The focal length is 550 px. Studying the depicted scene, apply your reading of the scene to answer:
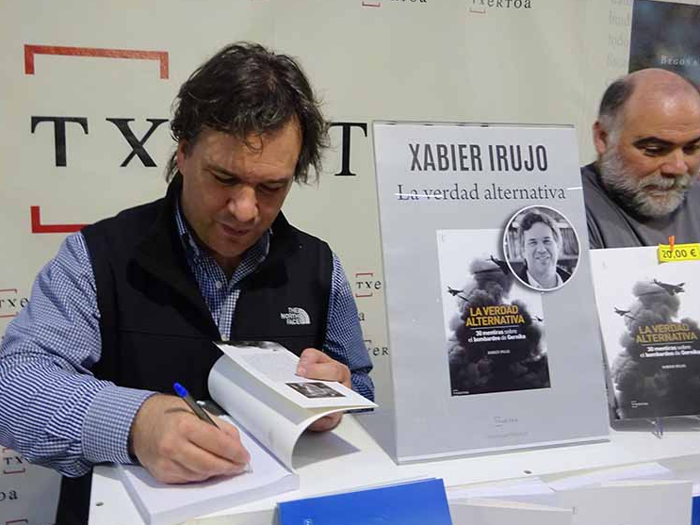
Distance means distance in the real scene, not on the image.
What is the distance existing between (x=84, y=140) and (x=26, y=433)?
98 cm

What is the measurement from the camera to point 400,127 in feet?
2.44

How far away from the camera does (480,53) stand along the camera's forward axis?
1.75 meters

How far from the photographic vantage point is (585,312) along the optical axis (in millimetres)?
785

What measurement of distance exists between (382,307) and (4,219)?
113 centimetres

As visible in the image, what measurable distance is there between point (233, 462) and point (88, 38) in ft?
4.31

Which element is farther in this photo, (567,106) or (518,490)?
(567,106)

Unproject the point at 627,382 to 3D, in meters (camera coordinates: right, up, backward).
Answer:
(0.40, -0.17, -0.81)

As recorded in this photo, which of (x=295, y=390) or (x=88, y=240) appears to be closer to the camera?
(x=295, y=390)

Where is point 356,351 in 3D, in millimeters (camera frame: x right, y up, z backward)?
(15, -204, -1264)

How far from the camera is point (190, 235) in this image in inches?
42.5

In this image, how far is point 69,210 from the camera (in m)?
1.50

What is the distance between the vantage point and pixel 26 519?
5.00 ft

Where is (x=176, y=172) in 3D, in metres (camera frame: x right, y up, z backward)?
(-0.41, 0.21, -1.27)

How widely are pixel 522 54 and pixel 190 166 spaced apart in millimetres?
1251

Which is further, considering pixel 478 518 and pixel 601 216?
pixel 601 216

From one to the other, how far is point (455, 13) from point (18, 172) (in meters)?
1.36

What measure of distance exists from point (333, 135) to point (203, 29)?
47 centimetres

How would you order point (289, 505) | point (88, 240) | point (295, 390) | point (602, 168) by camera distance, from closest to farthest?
point (289, 505) → point (295, 390) → point (88, 240) → point (602, 168)

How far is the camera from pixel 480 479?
68 cm

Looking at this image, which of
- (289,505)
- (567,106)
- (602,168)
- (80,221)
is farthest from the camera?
(567,106)

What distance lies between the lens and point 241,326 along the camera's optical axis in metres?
1.11

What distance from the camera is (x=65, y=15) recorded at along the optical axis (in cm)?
144
